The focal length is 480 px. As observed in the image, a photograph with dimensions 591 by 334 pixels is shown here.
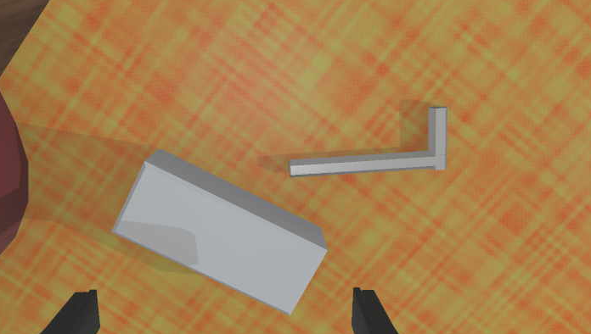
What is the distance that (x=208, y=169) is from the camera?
0.557ft

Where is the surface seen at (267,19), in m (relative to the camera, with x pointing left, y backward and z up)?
(0.010, -0.159, 0.050)

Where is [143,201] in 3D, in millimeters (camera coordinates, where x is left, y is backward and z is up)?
(47, -147, -11)

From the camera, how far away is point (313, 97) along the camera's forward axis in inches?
6.54

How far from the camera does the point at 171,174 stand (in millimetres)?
147

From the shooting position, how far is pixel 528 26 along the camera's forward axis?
165mm

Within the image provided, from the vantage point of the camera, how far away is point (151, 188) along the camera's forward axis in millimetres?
146

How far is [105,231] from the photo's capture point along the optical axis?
17.3 centimetres

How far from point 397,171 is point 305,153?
34 millimetres

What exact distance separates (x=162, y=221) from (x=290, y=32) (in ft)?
0.248

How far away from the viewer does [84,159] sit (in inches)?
6.55

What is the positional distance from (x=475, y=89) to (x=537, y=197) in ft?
0.155

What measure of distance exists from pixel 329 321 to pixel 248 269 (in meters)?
0.050

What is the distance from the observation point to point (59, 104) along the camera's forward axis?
0.162 m
